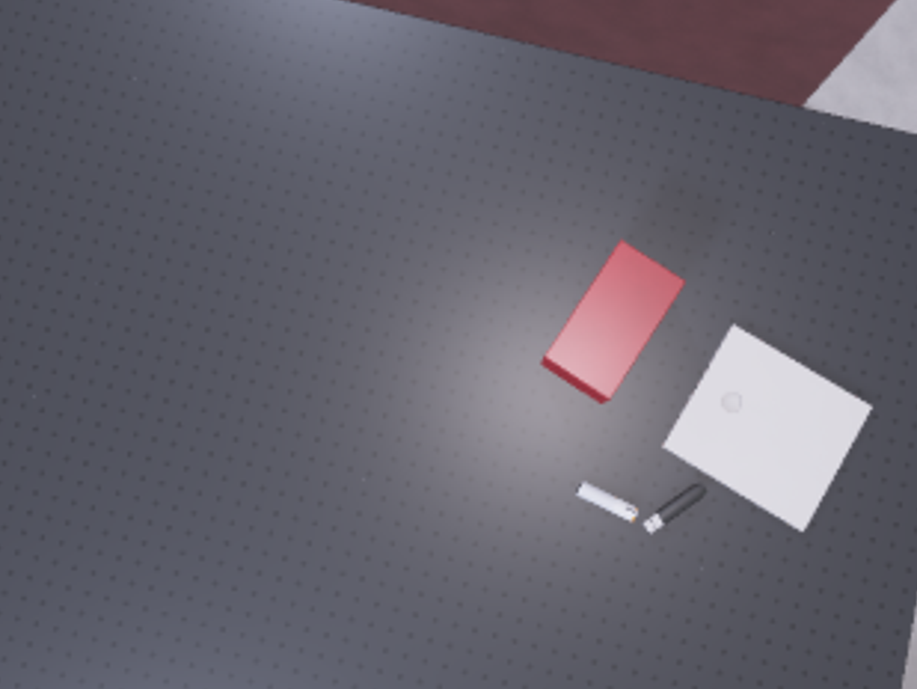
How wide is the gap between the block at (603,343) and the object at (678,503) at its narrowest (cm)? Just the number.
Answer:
8.4
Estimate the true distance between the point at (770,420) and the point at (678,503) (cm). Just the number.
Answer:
9.0
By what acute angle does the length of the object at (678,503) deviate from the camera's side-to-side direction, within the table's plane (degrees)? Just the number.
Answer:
34
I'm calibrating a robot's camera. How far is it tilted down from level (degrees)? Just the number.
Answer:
84
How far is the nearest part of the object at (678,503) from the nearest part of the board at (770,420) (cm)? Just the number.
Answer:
0.8
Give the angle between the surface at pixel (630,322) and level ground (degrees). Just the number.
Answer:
0
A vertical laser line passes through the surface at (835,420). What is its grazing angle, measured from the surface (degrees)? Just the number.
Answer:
90
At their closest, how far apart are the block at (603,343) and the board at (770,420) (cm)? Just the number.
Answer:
4.9
